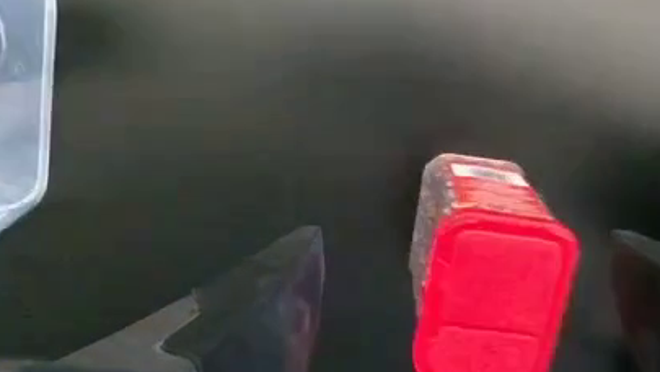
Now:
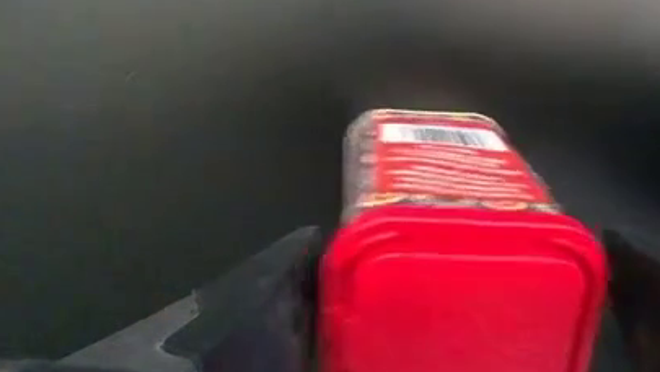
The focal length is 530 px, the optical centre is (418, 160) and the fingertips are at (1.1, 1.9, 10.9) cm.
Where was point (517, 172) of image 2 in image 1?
[532, 198]
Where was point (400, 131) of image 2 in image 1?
[464, 169]
